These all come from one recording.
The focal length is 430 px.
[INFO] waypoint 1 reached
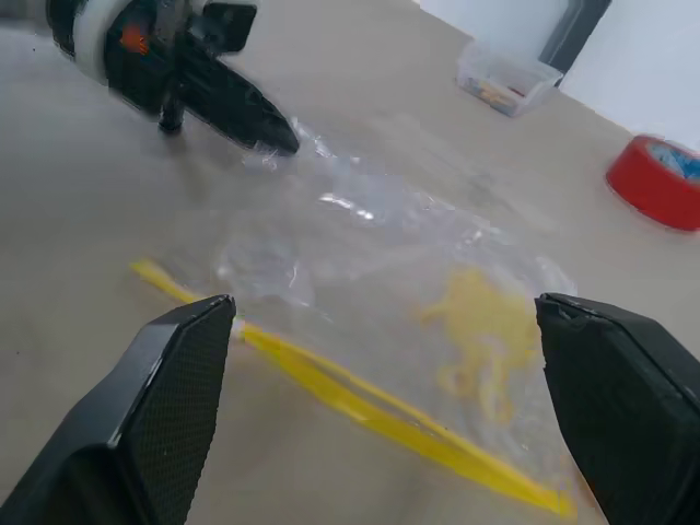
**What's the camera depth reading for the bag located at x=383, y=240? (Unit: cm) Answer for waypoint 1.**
27.2

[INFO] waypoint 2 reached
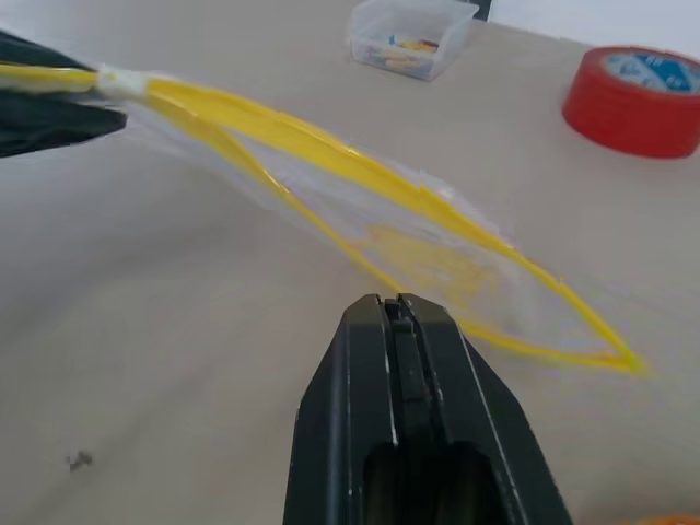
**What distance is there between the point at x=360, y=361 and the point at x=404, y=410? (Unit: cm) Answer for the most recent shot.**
1.0

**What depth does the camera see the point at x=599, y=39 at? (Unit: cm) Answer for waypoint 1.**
79.2

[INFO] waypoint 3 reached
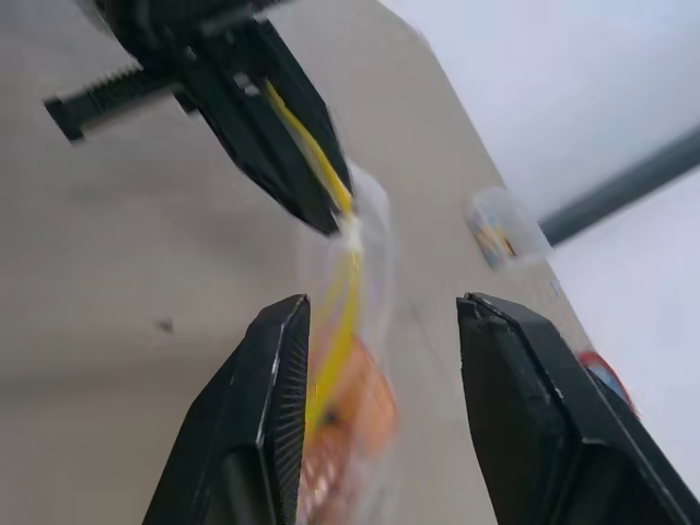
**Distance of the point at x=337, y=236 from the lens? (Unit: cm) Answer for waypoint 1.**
26.4

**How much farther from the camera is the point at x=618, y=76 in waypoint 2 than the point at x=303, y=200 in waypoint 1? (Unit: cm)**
5.2

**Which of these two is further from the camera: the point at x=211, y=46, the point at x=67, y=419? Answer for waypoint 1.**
point at x=211, y=46

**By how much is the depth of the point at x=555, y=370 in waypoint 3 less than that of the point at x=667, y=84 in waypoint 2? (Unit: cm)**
27.4

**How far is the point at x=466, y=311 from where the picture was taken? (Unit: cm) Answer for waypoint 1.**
25.1

